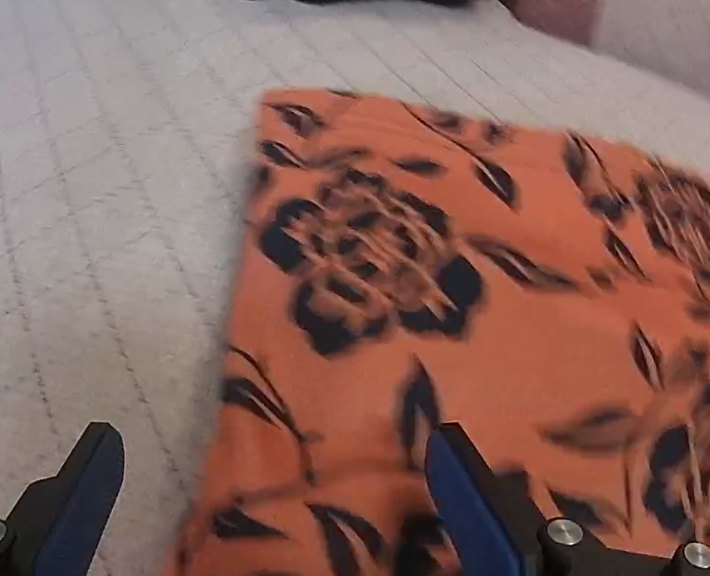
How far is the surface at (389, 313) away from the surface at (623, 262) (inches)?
4

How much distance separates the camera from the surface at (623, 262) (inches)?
8

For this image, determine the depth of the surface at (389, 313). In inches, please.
7

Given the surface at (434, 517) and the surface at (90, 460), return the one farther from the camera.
surface at (434, 517)

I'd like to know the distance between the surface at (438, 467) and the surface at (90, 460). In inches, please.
3

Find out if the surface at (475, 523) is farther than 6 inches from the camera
no

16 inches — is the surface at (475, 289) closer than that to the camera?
yes

